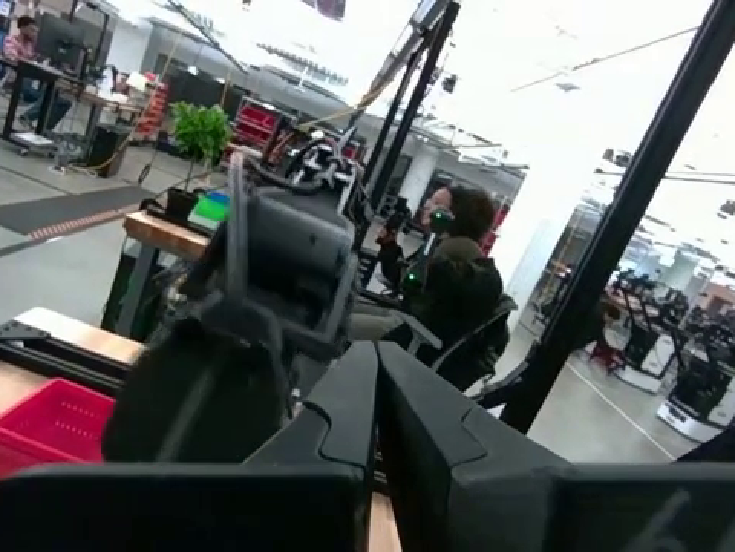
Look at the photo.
Q: Of the two, pixel (480, 140) and pixel (55, 348), which one is farther back?
[a] pixel (480, 140) [b] pixel (55, 348)
A: [a]
Q: Of the two, pixel (135, 118) and pixel (398, 361), which one is farther back?
[a] pixel (135, 118) [b] pixel (398, 361)
A: [a]
Q: Of the two, pixel (147, 273) and pixel (282, 75), which one is farther back?
[a] pixel (147, 273) [b] pixel (282, 75)
A: [b]
Q: What's the as-the-crow-flies distance from pixel (480, 140) to pixel (398, 361)?
[a] 5.2 metres [b] 10.8 metres [c] 2.5 metres [d] 22.5 metres
A: [a]
Q: What distance separates pixel (147, 118) from the camera?
[a] 2.9 metres [b] 4.9 metres
A: [b]
